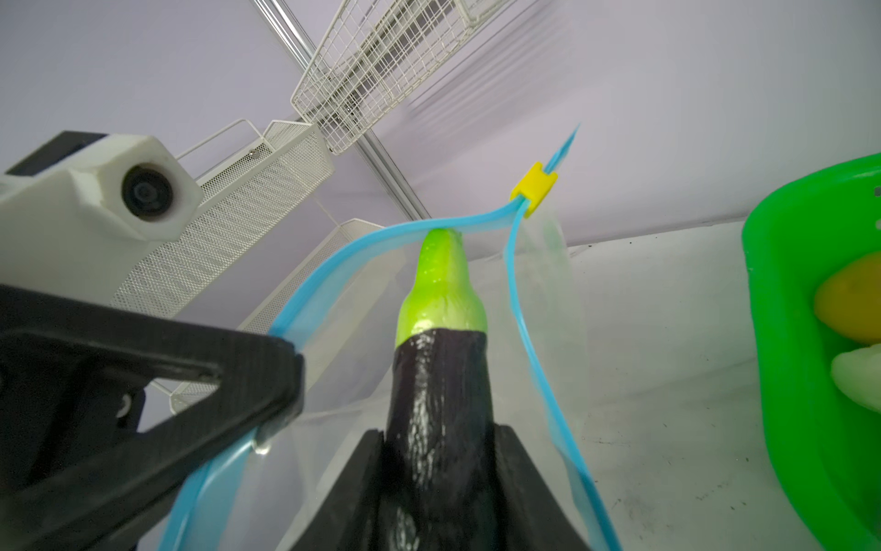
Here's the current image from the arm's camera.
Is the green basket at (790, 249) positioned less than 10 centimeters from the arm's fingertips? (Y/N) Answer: N.
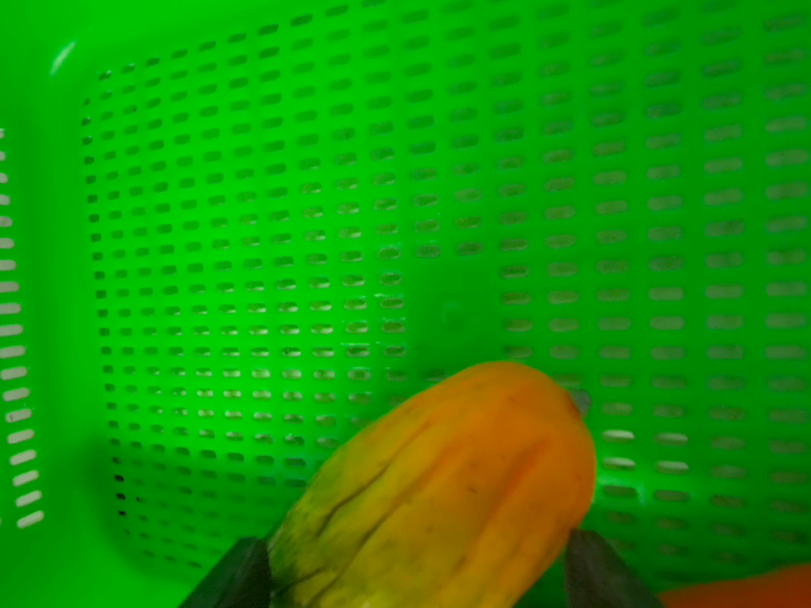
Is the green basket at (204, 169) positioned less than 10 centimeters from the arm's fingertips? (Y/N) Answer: N.
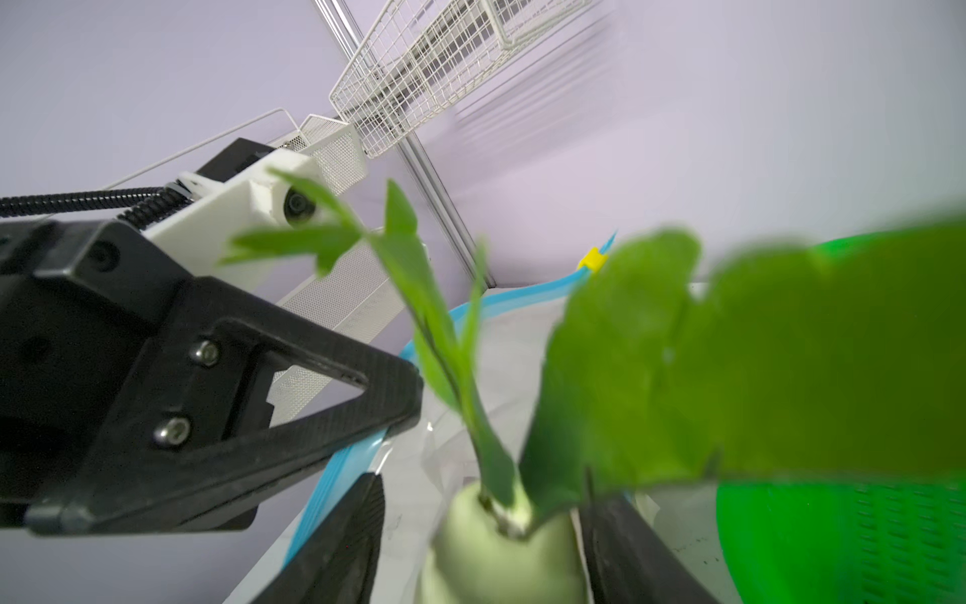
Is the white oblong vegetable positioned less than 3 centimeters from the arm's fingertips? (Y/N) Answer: Y.
